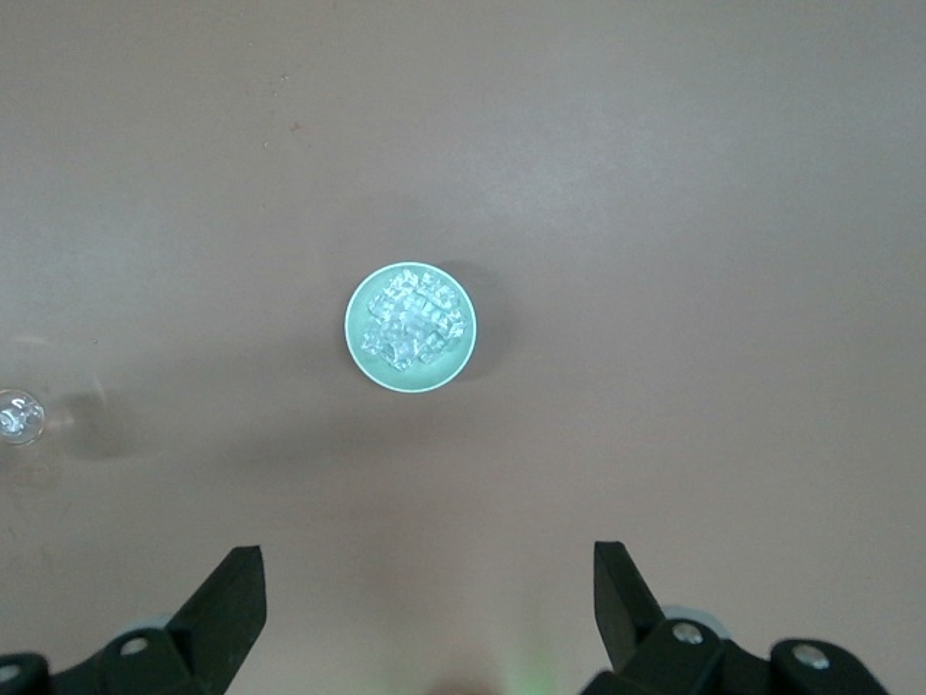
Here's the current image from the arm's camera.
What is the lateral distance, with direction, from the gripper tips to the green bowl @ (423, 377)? The arm's lateral step to align the jaws with the green bowl @ (423, 377) is 3.1 cm to the left.
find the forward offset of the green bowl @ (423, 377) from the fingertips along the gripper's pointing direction For the fingertips to be even with the green bowl @ (423, 377), the arm must advance 43.5 cm.
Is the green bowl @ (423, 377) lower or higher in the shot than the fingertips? In the shot, the green bowl @ (423, 377) appears higher than the fingertips.
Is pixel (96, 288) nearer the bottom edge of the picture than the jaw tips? No.
